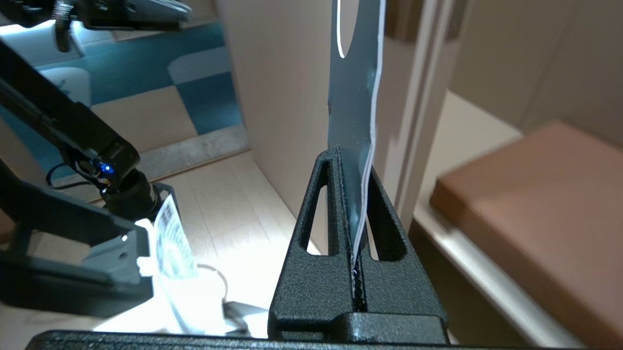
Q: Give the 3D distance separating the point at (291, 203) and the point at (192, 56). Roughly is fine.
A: 6 ft
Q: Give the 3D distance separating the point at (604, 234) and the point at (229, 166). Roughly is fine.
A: 4 ft
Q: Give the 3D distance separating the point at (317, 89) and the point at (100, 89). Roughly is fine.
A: 7 ft
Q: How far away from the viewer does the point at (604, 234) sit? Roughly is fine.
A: 2 ft
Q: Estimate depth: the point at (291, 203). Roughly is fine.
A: 4 ft
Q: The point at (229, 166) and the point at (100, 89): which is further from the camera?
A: The point at (100, 89)
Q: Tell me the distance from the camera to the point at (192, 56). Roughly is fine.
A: 8 ft
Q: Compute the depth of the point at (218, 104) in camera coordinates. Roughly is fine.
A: 7 ft
